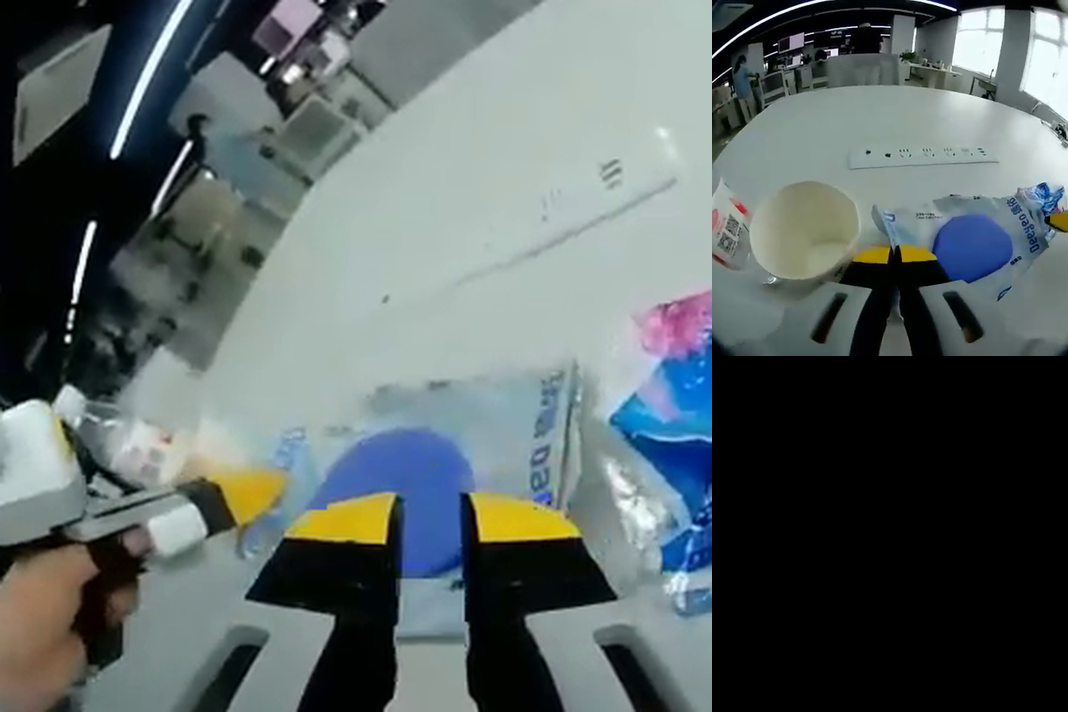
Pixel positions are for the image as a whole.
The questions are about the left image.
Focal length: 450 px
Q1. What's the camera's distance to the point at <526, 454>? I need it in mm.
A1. 161 mm

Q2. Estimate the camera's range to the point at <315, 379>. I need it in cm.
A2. 39.0 cm

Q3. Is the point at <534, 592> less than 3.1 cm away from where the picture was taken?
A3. no

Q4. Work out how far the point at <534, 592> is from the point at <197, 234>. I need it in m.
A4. 5.451 m

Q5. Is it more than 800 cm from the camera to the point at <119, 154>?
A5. no

